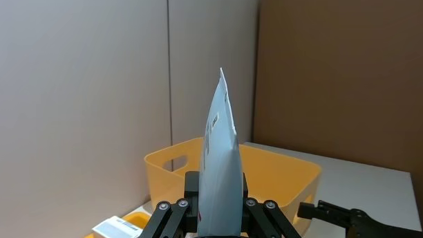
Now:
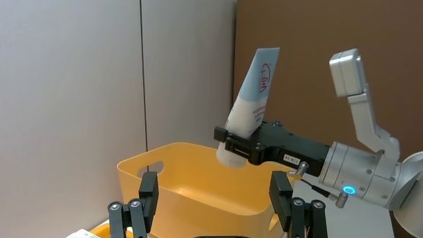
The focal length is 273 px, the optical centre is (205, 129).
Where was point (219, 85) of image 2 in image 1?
[241, 81]
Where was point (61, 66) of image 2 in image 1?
[94, 63]
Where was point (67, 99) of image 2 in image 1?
[99, 94]
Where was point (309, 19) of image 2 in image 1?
[335, 14]
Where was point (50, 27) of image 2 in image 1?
[86, 26]
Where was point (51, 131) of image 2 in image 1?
[85, 124]
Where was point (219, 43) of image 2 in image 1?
[242, 39]
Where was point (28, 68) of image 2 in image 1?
[66, 65]
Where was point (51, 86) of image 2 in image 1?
[86, 82]
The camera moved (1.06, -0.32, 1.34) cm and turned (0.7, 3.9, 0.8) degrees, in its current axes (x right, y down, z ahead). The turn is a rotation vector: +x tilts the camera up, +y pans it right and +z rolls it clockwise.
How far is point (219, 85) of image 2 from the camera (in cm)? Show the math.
Match in image 1: (241, 81)
Lens distortion: small
With the camera's turn undone = (241, 81) rotated by (-0.7, -3.9, -0.8) degrees = (222, 84)
Parallax in x = 222 - 219 = 3 px, too small to triangulate
Depth by eye: about 89.0 cm
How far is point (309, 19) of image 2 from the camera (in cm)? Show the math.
Match in image 1: (335, 14)
Lens distortion: small
With the camera's turn undone = (335, 14) rotated by (-0.7, -3.9, -0.8) degrees = (311, 20)
Parallax in x = 311 - 309 = 2 px, too small to triangulate
Depth by eye: about 76.8 cm
